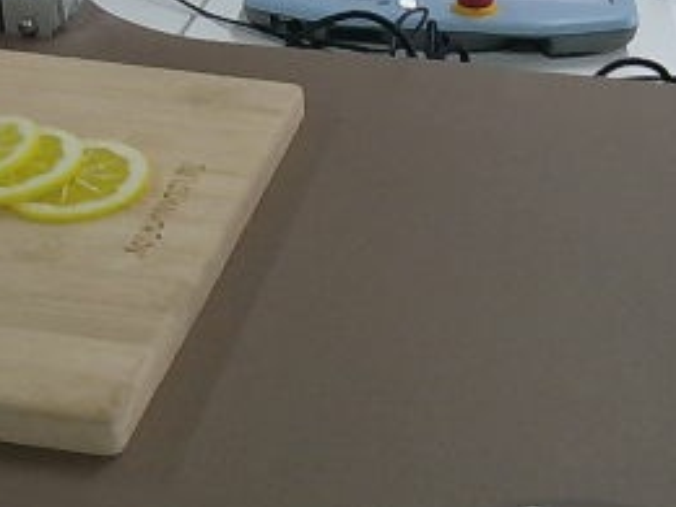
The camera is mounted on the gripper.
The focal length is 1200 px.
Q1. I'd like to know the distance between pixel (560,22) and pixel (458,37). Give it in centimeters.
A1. 7.6

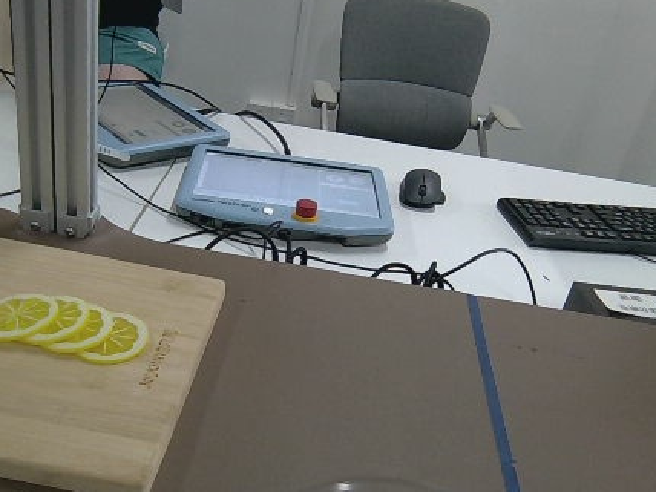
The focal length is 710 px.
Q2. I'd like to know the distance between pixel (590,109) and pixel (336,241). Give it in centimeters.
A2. 194.0

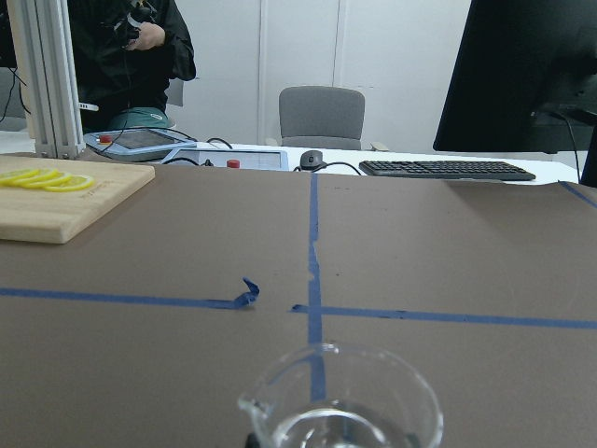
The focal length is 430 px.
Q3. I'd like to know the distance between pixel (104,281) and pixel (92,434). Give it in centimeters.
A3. 16.0

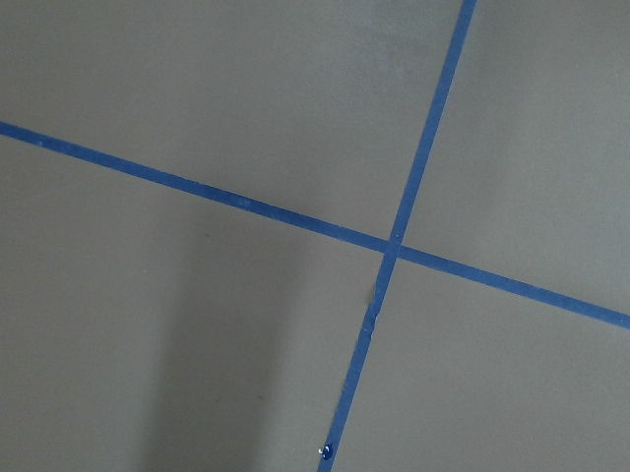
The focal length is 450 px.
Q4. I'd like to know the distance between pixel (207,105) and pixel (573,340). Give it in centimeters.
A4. 33.8

